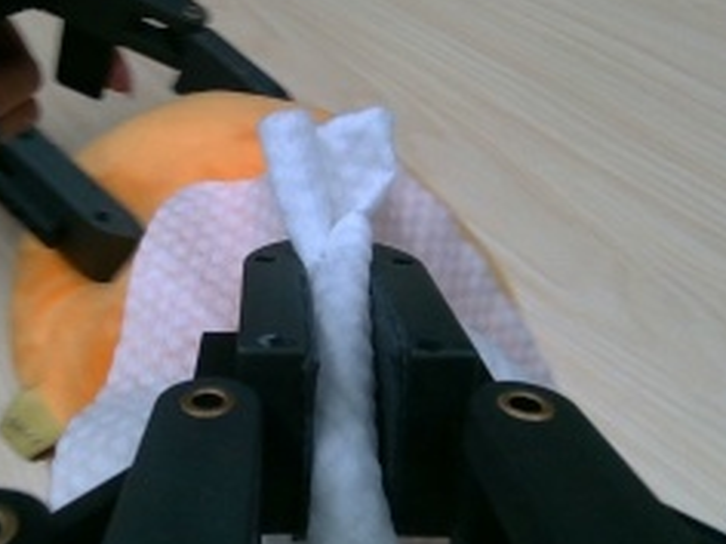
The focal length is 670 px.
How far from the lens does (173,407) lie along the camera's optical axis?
0.07 meters

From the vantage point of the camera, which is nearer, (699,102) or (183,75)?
(183,75)

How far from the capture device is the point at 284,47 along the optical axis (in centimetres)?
34.0

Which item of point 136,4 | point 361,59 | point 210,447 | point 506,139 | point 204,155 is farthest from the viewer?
point 361,59

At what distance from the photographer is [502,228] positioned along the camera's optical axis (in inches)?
10.26

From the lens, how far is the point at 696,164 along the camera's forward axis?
0.924ft

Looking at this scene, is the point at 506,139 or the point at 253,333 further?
the point at 506,139

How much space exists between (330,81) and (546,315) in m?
0.16

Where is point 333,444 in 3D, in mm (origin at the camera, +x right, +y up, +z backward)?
(-4, -21, -85)

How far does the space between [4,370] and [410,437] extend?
191mm

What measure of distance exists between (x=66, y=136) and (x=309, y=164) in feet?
0.71

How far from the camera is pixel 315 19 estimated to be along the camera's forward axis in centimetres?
35.6

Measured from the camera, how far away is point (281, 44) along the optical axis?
0.34m

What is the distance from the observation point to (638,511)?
0.06 metres

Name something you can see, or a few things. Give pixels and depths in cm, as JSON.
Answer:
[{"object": "bunched white tissue", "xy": [333, 185], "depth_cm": 13.7}]

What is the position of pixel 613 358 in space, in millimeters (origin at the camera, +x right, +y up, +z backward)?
(77, -27, -226)

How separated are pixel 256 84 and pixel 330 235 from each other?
0.296 feet

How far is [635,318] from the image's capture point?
0.773 feet
